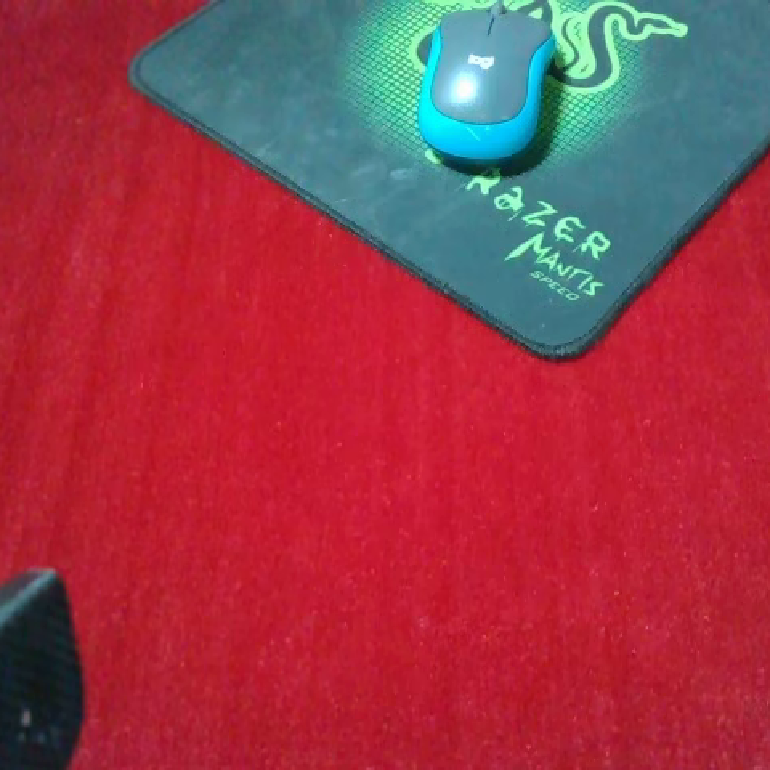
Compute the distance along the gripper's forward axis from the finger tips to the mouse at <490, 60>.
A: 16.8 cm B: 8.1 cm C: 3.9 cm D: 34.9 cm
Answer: D
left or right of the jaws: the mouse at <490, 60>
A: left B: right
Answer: B
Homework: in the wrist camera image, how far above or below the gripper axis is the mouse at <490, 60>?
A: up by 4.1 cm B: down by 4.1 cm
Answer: A
